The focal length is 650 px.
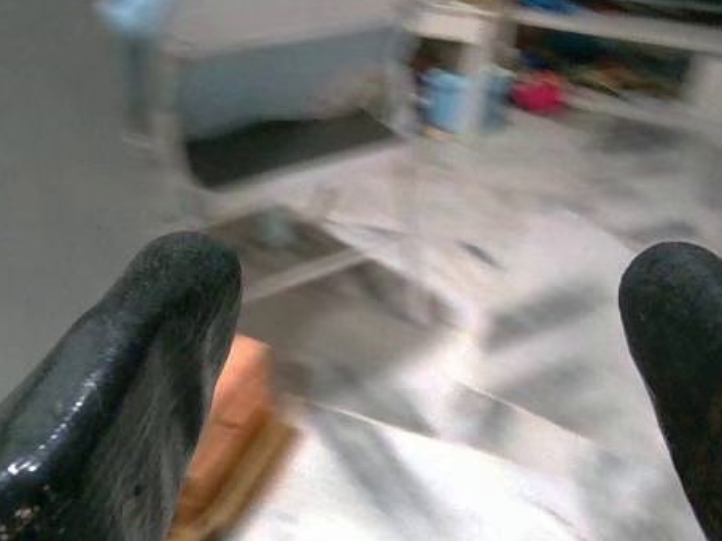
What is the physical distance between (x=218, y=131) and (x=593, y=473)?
0.800 metres

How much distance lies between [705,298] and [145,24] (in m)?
0.821

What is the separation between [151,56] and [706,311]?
835mm

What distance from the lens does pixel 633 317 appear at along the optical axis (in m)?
0.100

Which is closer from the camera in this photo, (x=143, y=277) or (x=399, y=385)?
(x=143, y=277)

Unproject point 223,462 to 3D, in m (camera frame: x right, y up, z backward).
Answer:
(-0.192, -0.268, -0.912)

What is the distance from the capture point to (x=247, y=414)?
3.103 feet

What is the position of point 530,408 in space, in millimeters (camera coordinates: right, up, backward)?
(296, -239, -1118)

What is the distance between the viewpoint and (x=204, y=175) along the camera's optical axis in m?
0.932

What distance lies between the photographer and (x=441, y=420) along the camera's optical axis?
1.090 metres

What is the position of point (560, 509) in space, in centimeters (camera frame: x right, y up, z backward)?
(30.1, -36.0, -96.5)

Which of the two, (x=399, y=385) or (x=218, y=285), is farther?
(x=399, y=385)

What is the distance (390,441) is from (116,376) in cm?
102.5

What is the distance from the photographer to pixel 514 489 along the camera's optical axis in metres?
0.991

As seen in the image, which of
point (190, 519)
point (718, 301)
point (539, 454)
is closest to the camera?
point (718, 301)

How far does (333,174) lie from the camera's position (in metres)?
0.998

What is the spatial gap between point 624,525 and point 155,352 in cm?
103.7

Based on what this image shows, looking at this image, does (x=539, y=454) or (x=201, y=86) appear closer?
(x=201, y=86)

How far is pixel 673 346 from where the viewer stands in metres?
0.086

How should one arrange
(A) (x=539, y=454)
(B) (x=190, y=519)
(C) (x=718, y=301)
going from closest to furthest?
(C) (x=718, y=301) → (B) (x=190, y=519) → (A) (x=539, y=454)

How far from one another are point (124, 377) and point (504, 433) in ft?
3.519

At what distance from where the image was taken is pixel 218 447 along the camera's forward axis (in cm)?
89.0

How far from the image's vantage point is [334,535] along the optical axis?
0.924 metres
